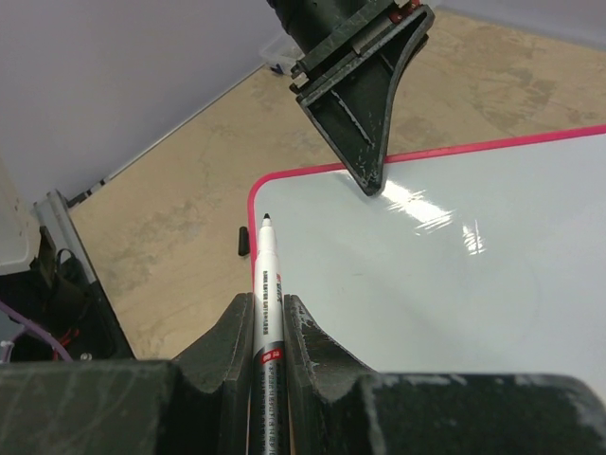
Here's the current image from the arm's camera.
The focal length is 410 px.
How big is the depth gap between the marker seen at (264,251) and the spot at (297,314) in inches?
1.4in
Estimate how far from the lens the spot at (236,68) is. Measure in inches.
32.0in
How much extra depth does the spot at (230,83) have over the spot at (325,283) in inches?
19.2in
From the camera, how far is the spot at (82,343) in inches?
19.7in
So how far away from us is the spot at (339,195) in this picture in inches?
13.3in
Estimate depth: the spot at (174,83). Measure in inches.
29.6in
distance the marker seen at (264,251) and the spot at (236,68)
Measure in inches.
29.2in
Find the distance between the spot at (339,195) and the spot at (82,343). Measure in inches.
15.4in
